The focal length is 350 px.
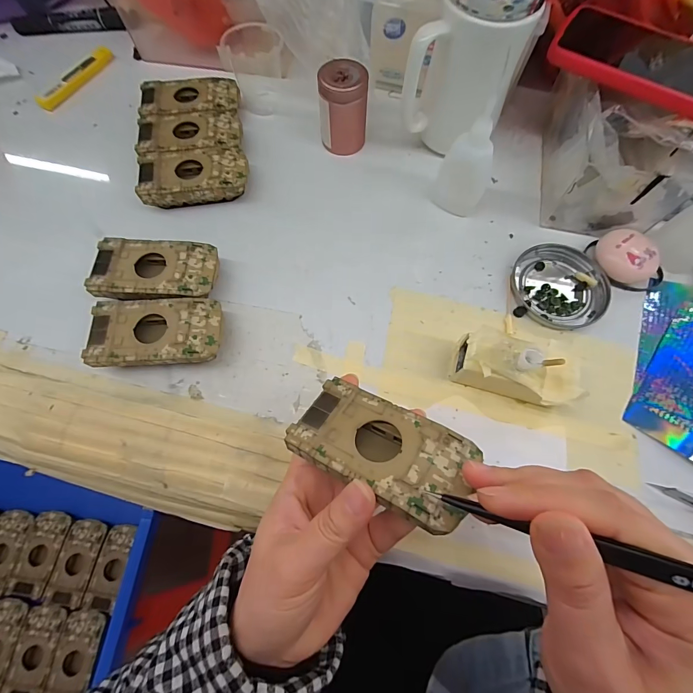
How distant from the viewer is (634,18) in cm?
31.6

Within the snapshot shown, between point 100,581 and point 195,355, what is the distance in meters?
0.415

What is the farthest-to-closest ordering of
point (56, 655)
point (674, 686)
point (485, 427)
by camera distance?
point (56, 655)
point (485, 427)
point (674, 686)

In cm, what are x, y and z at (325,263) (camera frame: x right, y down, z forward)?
(-1.9, -7.5, 31.9)

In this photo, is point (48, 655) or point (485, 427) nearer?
point (485, 427)

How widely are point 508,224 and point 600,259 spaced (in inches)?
3.22

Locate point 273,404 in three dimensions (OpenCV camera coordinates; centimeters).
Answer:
(-5.6, 4.5, 27.1)

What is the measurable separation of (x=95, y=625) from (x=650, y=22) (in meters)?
0.875

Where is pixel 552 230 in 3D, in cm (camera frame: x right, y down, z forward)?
(19.2, -10.8, 33.1)

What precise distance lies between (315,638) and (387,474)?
102 millimetres

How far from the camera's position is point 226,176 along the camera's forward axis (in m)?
0.324

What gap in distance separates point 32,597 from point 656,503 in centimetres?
68.1

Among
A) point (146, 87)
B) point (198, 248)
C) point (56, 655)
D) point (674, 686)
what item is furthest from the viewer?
point (56, 655)

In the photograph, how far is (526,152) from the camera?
364 millimetres

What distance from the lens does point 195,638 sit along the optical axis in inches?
7.42

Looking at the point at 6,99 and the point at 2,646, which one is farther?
the point at 2,646

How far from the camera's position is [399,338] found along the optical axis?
0.291 metres

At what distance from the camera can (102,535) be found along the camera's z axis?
481 millimetres

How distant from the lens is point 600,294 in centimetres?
30.4

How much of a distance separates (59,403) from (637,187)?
0.468 m

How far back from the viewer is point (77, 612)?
17.68 inches

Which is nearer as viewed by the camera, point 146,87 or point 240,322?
point 240,322

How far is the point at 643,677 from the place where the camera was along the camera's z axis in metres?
0.121
